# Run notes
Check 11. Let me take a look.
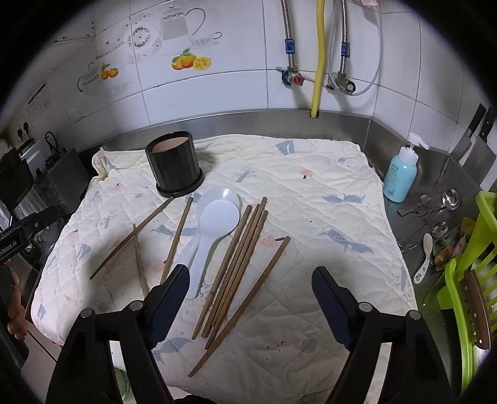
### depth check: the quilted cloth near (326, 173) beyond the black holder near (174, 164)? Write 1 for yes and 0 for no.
1

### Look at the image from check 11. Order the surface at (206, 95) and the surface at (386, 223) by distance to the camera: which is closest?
The surface at (386, 223)

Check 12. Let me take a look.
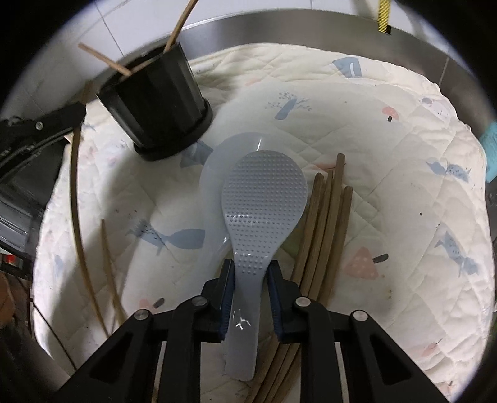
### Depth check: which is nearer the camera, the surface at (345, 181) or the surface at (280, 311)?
The surface at (280, 311)

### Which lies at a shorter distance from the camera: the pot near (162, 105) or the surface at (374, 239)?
The surface at (374, 239)

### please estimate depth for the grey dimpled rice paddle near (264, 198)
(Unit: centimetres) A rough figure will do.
13 cm

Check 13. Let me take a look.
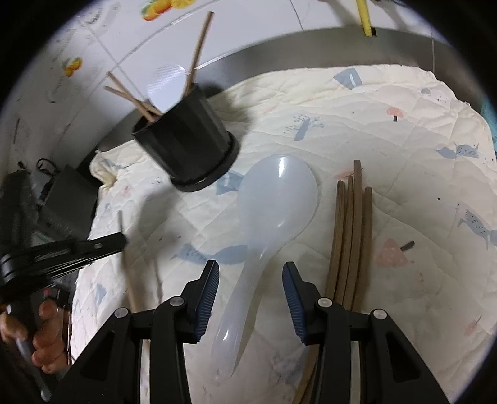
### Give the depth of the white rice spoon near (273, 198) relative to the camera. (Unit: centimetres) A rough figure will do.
19 cm

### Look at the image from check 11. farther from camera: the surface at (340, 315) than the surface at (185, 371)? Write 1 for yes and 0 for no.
0

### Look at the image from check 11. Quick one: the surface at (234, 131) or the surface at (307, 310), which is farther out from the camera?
The surface at (234, 131)

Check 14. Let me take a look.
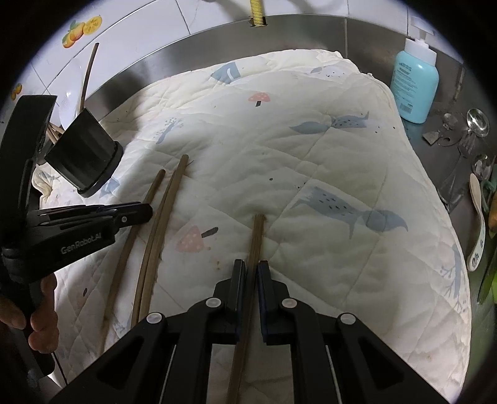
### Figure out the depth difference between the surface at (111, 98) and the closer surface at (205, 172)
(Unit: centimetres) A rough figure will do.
7 cm

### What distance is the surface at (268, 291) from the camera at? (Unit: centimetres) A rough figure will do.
9 cm

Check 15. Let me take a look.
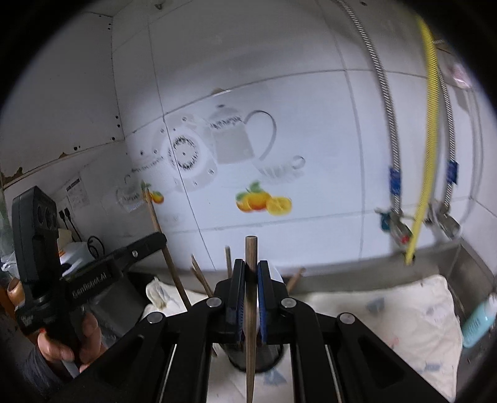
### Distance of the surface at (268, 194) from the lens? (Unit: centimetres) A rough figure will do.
33 cm

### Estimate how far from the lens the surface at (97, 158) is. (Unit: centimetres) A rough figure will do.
38 cm

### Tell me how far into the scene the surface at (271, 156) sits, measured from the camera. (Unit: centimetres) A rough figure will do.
30 cm

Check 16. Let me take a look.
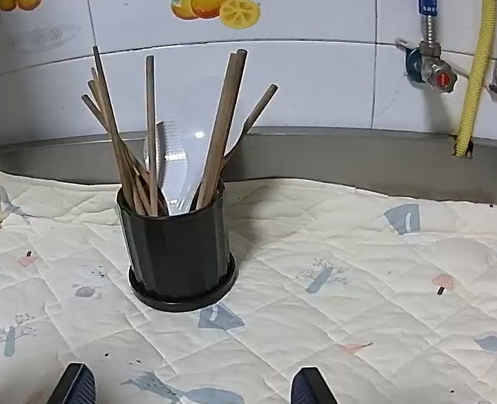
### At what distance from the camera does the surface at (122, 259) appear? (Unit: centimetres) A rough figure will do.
47 cm

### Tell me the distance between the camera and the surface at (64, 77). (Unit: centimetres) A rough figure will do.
49 cm

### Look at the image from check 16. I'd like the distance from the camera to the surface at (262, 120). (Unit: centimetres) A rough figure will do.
51 cm

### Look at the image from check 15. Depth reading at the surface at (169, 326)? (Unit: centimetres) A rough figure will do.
6 cm

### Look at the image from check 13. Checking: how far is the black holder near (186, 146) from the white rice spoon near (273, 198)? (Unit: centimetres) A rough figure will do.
11 cm

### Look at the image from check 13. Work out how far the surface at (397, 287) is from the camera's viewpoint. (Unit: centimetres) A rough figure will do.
10 cm

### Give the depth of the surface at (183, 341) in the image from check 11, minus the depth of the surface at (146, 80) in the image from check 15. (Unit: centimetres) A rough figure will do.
-9 cm

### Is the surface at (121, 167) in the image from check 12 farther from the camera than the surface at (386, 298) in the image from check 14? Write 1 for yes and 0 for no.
1

